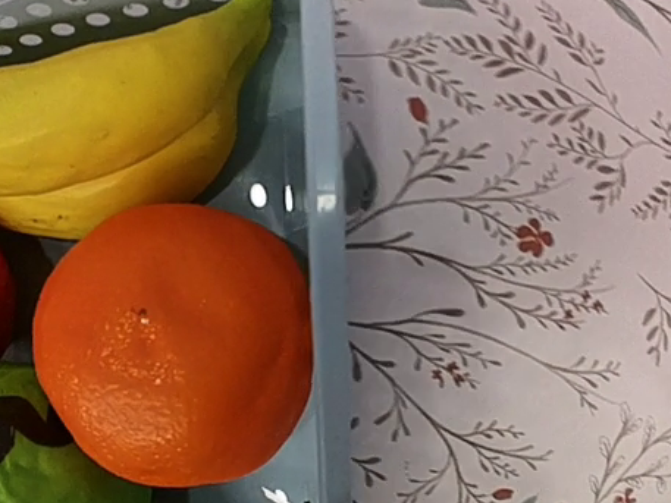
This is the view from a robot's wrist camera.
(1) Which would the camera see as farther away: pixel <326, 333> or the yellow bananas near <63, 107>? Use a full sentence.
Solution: Between pixel <326, 333> and the yellow bananas near <63, 107>, the object deeper in the scene is the yellow bananas near <63, 107>.
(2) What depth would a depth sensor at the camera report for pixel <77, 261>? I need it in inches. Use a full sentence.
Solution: The distance from the camera to pixel <77, 261> comes out to 4.0 inches.
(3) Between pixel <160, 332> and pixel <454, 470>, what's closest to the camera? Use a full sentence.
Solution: In this photo, of pixel <160, 332> and pixel <454, 470>, the one closer to the camera is pixel <160, 332>.
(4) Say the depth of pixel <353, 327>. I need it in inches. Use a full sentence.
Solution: The camera depth at pixel <353, 327> is 6.9 inches.
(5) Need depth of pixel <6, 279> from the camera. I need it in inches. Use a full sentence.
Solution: The z-distance from the camera to pixel <6, 279> is 5.3 inches.
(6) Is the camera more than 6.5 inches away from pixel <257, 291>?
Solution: nope
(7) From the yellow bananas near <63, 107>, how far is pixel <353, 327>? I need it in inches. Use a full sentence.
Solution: The distance separating the yellow bananas near <63, 107> and pixel <353, 327> is roughly 4.7 inches.
